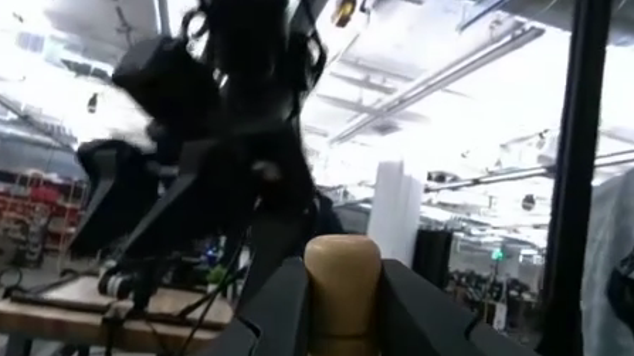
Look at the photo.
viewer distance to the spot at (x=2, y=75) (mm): 4960
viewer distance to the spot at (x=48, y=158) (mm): 5202
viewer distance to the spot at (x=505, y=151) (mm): 5376
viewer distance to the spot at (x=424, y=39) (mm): 3767
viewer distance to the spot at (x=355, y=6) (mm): 3193
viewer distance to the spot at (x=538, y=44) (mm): 3388
